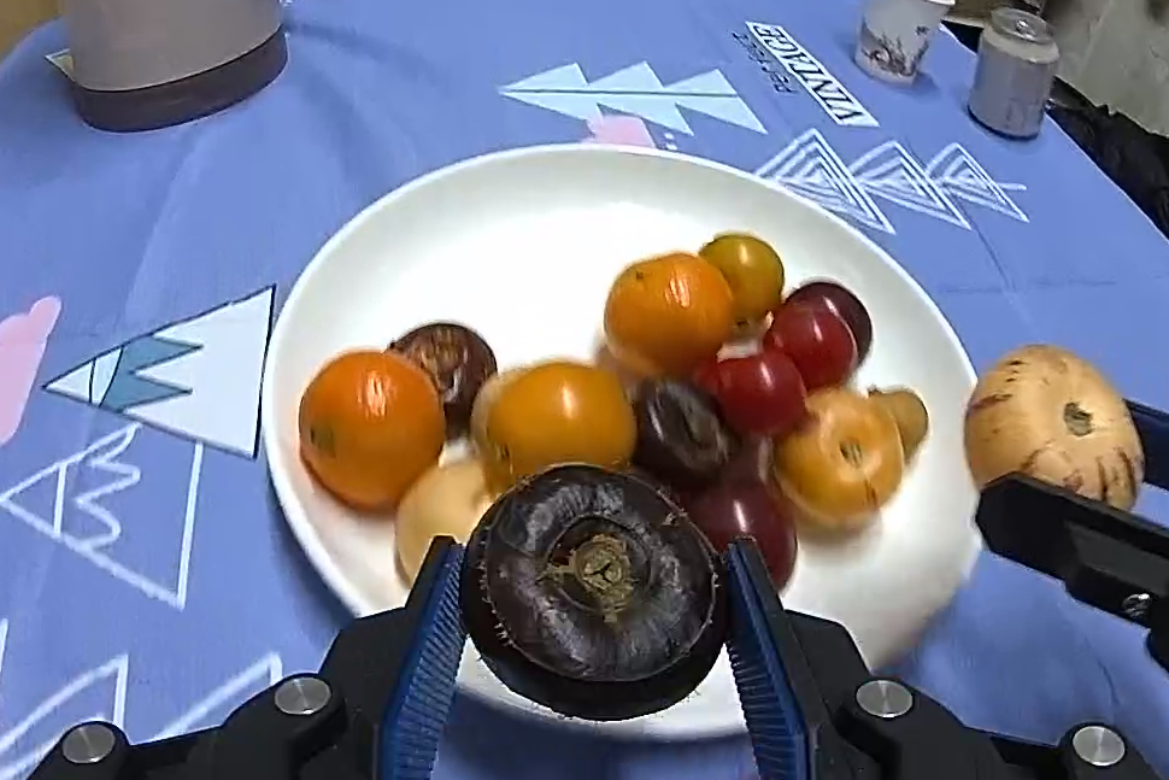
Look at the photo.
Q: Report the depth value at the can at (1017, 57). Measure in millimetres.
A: 453 mm.
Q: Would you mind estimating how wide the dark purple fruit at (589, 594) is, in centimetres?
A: 4.2 cm.
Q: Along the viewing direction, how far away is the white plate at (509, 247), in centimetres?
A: 31.5 cm.
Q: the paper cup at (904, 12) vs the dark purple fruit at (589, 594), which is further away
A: The paper cup.
